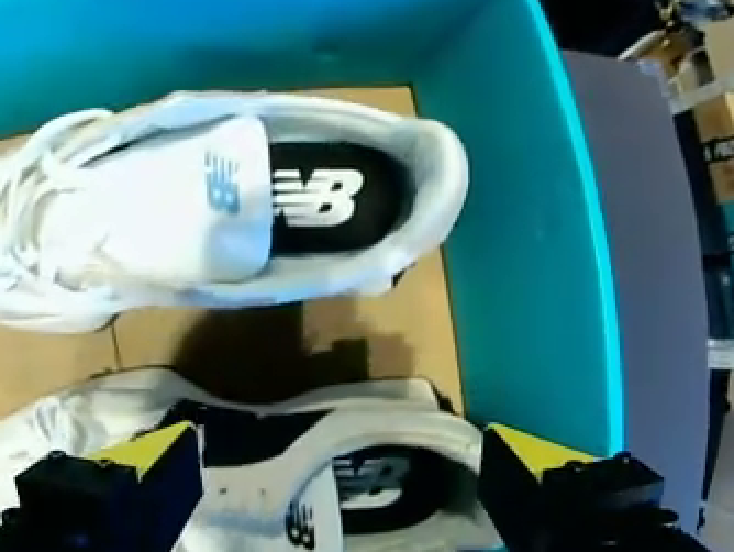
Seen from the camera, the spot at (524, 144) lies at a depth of 8.0 inches.
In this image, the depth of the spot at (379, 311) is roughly 11.3 inches.
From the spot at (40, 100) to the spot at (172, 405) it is 7.1 inches.
